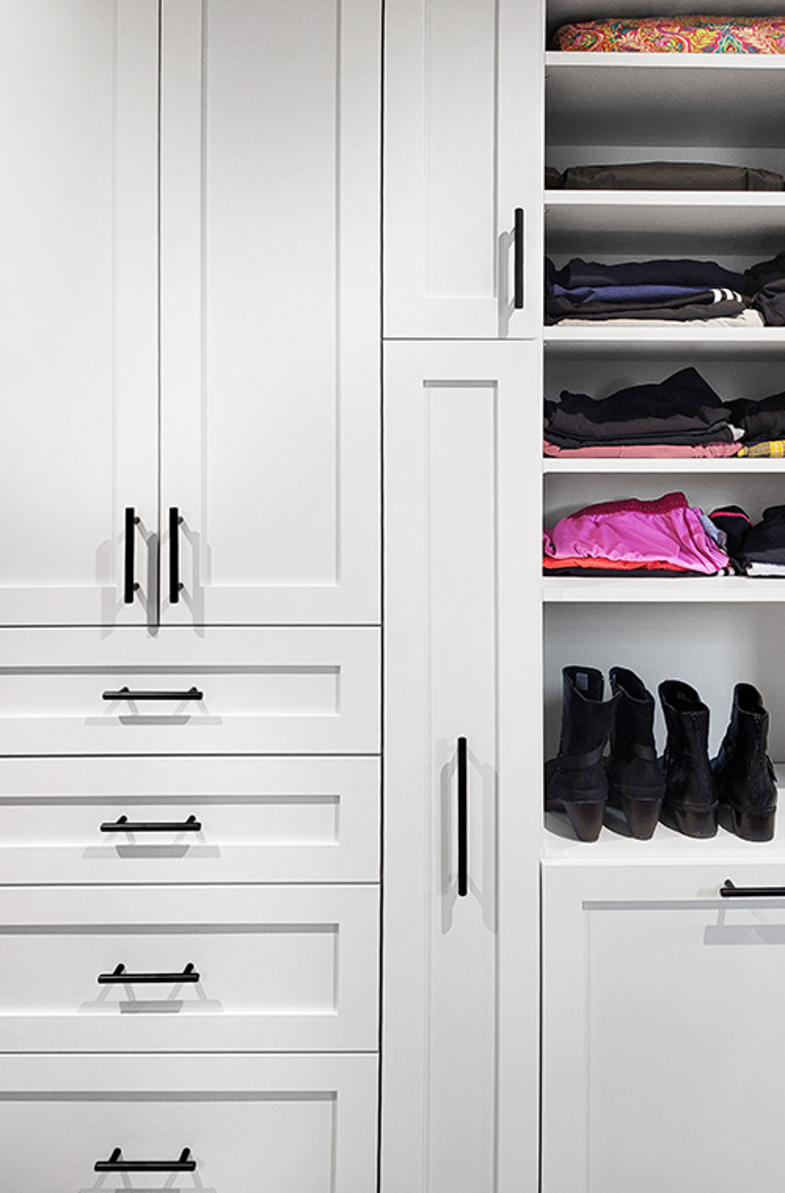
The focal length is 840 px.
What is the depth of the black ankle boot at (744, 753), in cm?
151.8
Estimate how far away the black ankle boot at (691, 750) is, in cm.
153.8
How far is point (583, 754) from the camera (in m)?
1.511
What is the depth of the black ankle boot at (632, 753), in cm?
153.0
